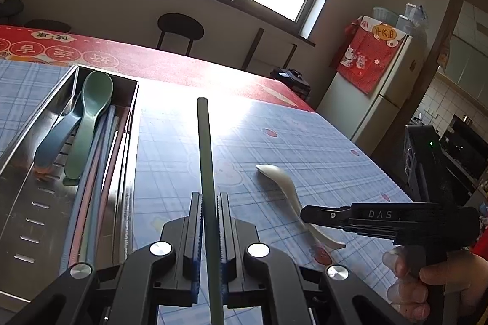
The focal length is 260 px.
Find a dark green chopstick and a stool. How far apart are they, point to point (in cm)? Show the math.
Dark green chopstick: at (205, 155), depth ≈ 11.3 cm
Stool: at (180, 27), depth ≈ 124.7 cm
Gap across the image ≈ 56.6 cm
Depth gap = 124.7 − 11.3 = 113.4 cm
Distance = √(gap across the image² + depth gap²) = √(56.6² + 113.4²) = 126.7 cm
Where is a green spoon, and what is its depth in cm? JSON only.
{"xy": [89, 122], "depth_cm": 22.7}
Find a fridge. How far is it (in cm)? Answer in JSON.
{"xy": [346, 107], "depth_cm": 176.8}
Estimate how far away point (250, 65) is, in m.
1.679
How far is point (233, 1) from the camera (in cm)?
136.4
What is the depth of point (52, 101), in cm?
21.2
